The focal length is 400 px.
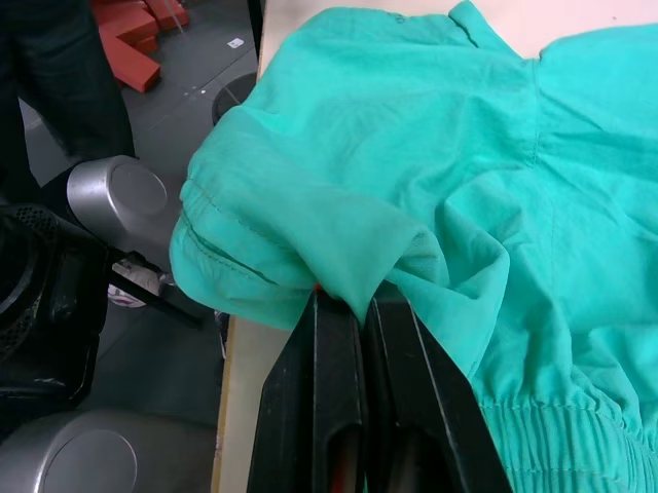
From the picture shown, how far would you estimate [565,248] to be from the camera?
180 mm

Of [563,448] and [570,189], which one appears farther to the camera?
[570,189]

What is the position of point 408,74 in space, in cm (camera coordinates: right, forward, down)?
(4.7, 23.5, -9.9)

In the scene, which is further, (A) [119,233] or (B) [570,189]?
(A) [119,233]

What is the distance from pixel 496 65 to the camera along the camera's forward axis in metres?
0.250

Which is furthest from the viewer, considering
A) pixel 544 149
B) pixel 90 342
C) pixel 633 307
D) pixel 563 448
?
pixel 90 342

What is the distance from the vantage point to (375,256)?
84 mm

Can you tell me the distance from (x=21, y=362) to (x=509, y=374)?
30.0 centimetres

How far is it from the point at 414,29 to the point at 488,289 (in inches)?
8.66

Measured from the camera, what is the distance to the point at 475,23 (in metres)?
0.276

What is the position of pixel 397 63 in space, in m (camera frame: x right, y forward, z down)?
(0.040, 0.238, -0.107)

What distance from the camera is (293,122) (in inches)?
7.93

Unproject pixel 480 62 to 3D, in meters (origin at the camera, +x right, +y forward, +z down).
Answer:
(0.095, 0.250, -0.113)

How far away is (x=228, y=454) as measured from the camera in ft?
0.454

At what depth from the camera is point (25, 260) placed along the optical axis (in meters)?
0.287

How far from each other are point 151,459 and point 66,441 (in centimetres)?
6.1

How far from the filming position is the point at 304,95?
0.216 metres

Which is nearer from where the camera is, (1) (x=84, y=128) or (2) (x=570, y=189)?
(2) (x=570, y=189)

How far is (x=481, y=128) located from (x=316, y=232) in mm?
158

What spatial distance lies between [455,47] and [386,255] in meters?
0.222

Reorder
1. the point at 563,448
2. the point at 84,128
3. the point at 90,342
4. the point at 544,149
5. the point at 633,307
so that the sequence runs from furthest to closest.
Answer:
the point at 84,128 > the point at 90,342 > the point at 544,149 > the point at 633,307 > the point at 563,448

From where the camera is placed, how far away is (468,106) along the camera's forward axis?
22.0 cm

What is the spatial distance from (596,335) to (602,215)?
0.076 meters
